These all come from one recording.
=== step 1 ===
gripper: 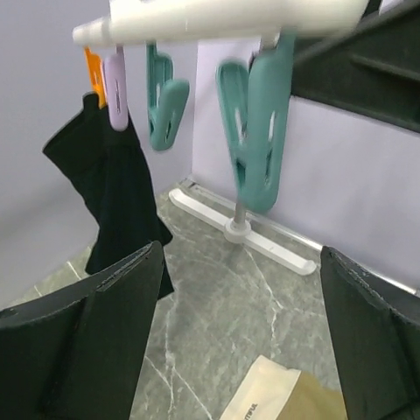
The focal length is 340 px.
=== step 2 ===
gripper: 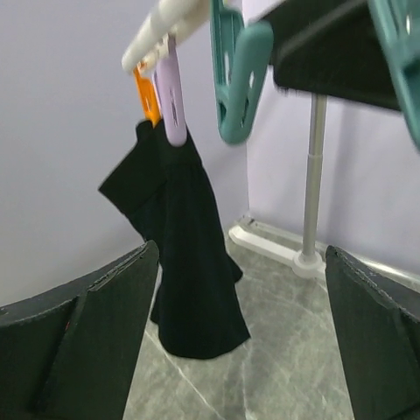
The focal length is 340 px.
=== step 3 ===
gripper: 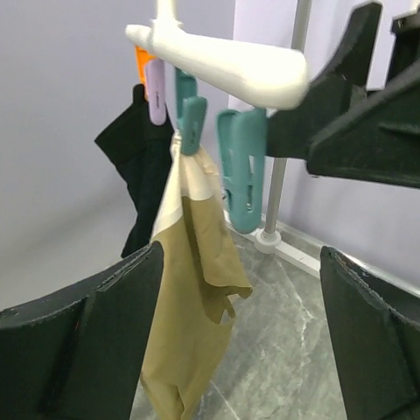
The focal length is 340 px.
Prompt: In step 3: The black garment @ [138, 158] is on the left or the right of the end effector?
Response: Left.

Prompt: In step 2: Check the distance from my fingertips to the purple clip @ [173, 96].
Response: 14.6 cm.

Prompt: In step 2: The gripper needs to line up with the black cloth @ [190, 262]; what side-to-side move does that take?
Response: Left by 4.9 cm.

